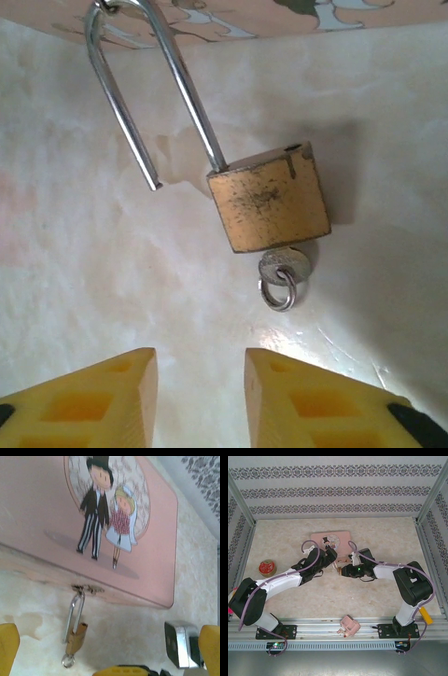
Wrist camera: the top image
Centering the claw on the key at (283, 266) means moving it 3 cm right and 1 cm up.
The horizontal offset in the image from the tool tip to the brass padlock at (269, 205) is 2 cm right.
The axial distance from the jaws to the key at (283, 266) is 3 cm.
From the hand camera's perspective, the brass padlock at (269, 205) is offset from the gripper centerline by 3 cm up.
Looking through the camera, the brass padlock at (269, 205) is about 10 cm away.
